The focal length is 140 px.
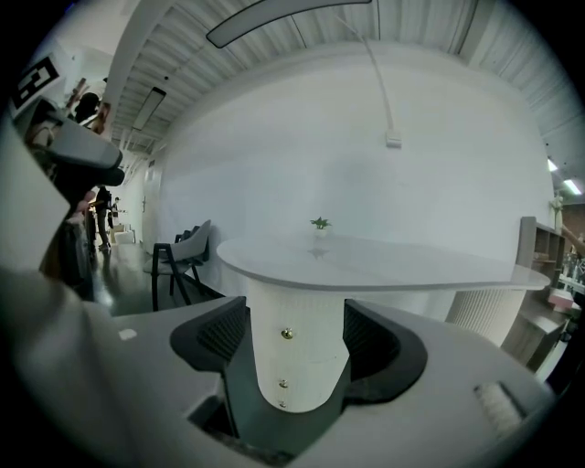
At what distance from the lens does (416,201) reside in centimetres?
58.0

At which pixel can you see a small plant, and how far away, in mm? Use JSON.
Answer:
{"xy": [320, 223], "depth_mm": 646}

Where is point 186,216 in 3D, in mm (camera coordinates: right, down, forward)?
(-1213, -175, 1303)

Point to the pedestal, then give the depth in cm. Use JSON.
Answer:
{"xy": [301, 357], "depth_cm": 27.4}

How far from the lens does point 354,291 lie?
0.19m

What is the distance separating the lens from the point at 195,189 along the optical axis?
1230mm

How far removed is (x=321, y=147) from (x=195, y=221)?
1.35 m

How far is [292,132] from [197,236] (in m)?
0.98

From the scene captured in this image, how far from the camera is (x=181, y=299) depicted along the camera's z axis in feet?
3.37

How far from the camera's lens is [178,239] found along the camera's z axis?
1079 mm

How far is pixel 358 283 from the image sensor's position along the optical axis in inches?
7.42

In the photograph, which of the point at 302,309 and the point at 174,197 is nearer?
the point at 302,309

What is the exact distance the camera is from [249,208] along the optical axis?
96.3 centimetres

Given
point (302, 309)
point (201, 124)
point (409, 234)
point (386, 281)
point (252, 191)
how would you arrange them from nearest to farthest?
point (386, 281) < point (302, 309) < point (409, 234) < point (252, 191) < point (201, 124)

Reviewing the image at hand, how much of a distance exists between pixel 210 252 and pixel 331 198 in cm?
114.4

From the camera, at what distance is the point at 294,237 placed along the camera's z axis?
838mm

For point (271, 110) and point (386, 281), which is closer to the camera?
point (386, 281)

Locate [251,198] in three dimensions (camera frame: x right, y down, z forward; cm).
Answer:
(-31.4, -23.7, 94.9)

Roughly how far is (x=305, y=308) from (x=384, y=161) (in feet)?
2.63
